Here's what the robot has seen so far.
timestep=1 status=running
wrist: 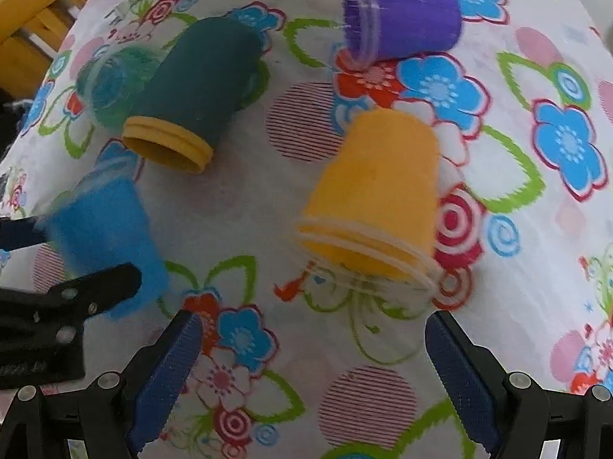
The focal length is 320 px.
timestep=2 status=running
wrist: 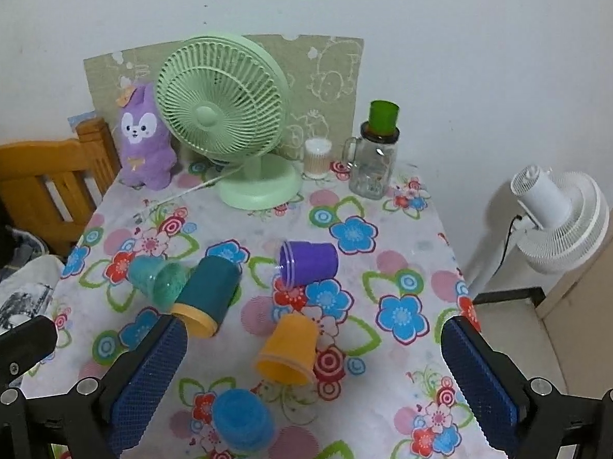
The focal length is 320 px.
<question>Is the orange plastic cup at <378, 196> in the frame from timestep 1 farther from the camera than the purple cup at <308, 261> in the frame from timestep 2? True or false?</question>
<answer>False.</answer>
